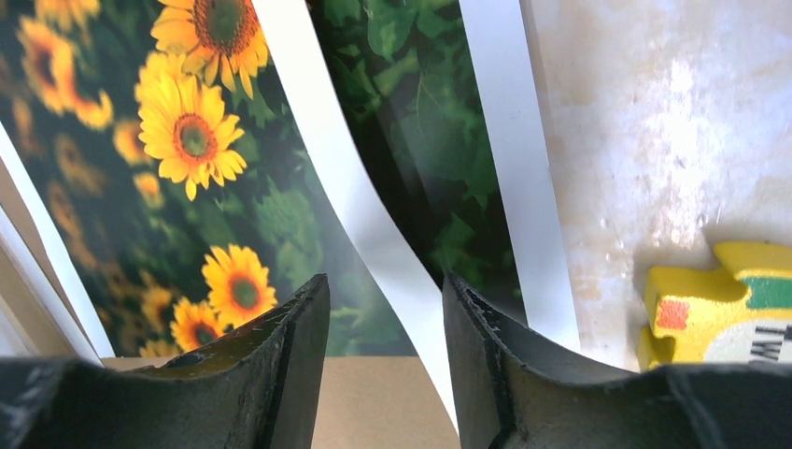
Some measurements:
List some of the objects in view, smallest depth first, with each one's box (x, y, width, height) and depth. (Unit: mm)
- yellow toy: [638, 241, 154, 129]; 98 mm
- sunflower picture: [0, 0, 517, 356]; 183 mm

